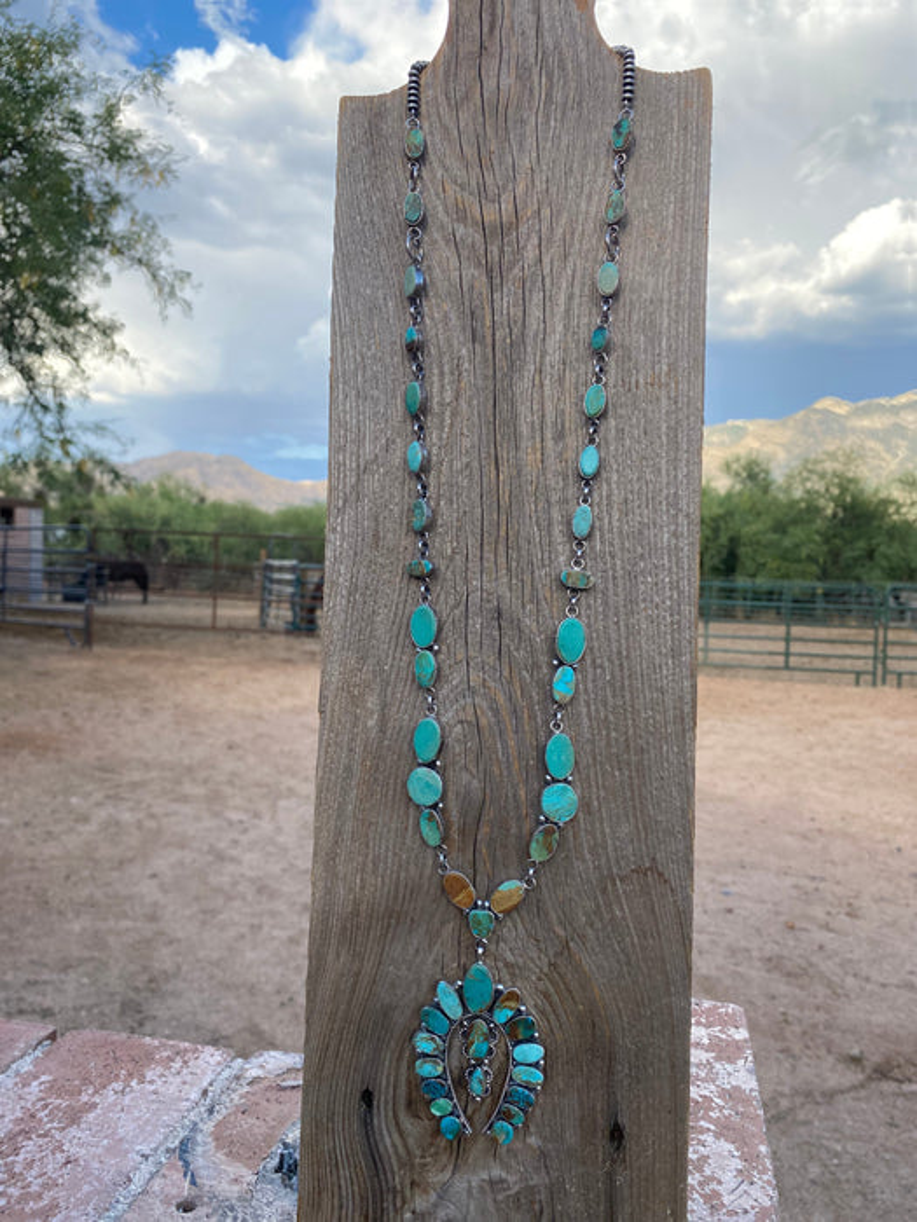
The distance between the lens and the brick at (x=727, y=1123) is 576 mm.
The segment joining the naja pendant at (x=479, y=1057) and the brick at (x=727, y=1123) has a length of 209 mm.
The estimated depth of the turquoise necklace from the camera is 431 mm.
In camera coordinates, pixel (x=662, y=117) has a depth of 440 mm.
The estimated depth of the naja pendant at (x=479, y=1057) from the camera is 428 mm.
